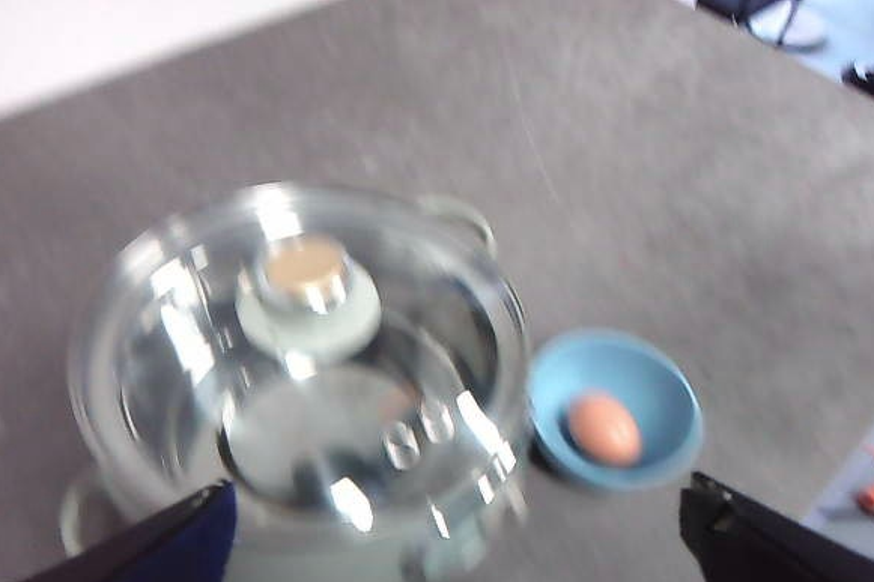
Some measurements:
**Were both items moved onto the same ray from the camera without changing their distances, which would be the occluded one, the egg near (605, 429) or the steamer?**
the egg

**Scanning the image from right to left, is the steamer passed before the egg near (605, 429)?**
no

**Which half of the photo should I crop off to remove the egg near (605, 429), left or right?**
right

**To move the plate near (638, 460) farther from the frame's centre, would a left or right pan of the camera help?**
left

